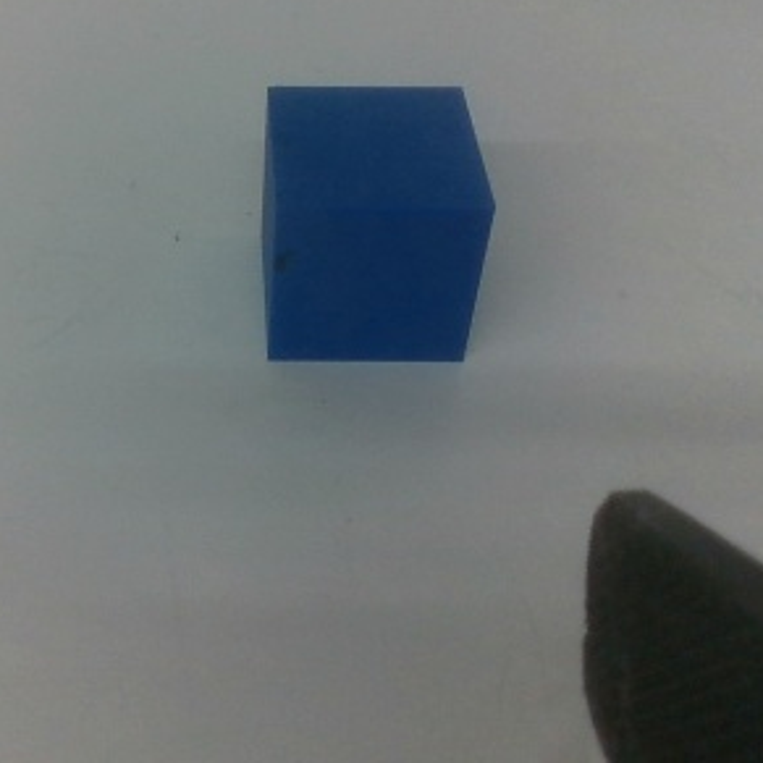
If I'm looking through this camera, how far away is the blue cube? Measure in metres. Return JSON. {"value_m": 0.257}
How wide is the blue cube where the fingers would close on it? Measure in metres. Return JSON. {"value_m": 0.049}
